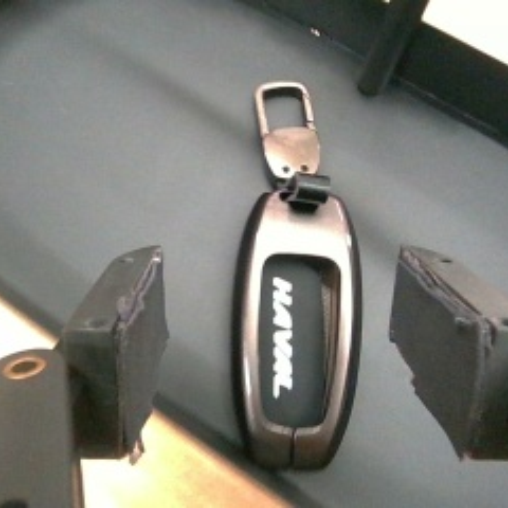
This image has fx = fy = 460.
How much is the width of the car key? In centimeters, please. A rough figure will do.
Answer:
4 centimeters
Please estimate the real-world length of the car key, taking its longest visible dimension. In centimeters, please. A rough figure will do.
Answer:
13 centimeters
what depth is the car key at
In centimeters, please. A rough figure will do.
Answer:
16 centimeters
